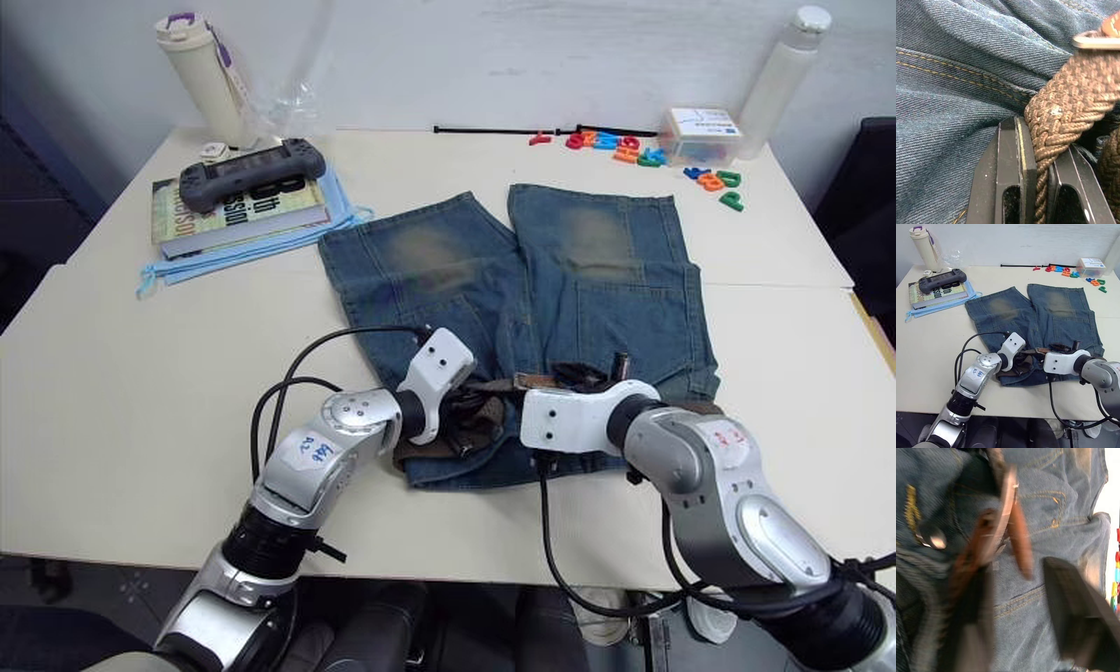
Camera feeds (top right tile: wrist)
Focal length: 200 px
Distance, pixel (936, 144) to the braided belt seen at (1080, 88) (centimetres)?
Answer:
5.6 cm
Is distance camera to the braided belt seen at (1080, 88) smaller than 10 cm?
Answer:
yes
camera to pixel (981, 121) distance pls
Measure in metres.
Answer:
0.091 m
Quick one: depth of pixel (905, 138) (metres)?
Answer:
0.076 m
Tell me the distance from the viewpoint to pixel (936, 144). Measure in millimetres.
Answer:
78 mm
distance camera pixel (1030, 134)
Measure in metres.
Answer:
0.070 m
